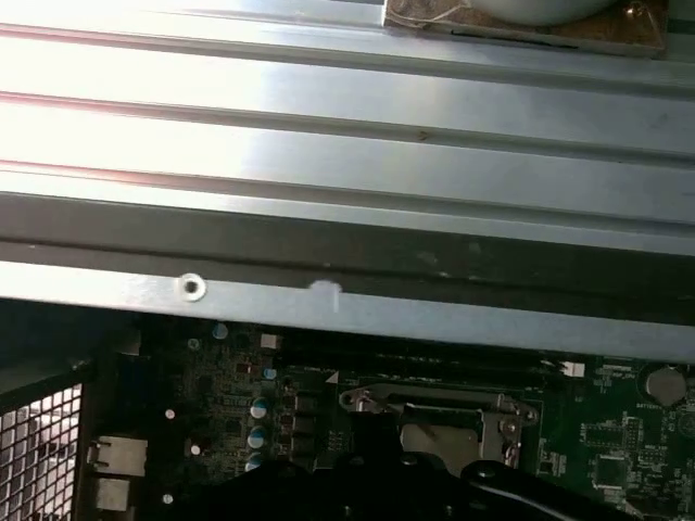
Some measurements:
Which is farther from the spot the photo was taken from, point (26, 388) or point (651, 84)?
Point (651, 84)
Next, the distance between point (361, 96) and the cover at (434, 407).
Approximately 6.9 inches
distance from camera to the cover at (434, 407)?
Approximately 8.7 inches
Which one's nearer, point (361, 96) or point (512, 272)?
Point (512, 272)
